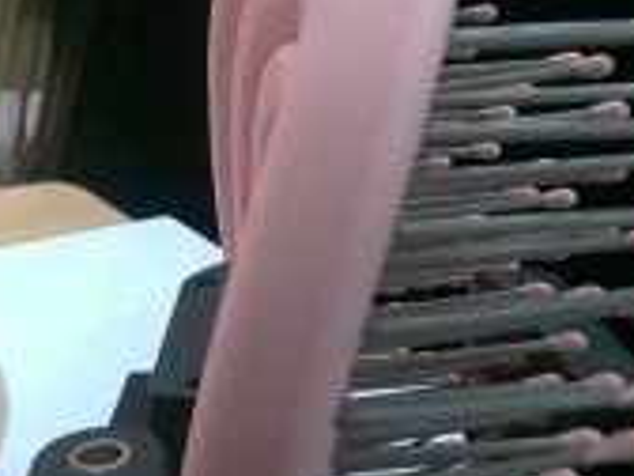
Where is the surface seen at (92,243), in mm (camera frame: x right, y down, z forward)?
(-146, 4, 527)

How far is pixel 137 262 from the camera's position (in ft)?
1.729

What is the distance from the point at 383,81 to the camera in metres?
0.056

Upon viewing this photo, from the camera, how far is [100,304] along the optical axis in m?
0.464

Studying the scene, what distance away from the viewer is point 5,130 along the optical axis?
73.74 inches

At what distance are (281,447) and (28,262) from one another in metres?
0.454

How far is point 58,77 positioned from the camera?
4.949 feet

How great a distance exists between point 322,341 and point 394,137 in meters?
0.015

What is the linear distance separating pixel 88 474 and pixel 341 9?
1.75 inches

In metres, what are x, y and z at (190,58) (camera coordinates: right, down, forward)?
(-0.214, -0.297, 1.398)

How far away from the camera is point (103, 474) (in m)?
0.071

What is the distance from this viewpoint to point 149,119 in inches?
57.61

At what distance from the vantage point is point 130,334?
0.448 m

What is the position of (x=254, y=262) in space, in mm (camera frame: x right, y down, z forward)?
(-4, 2, 57)

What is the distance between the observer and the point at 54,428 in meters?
0.356
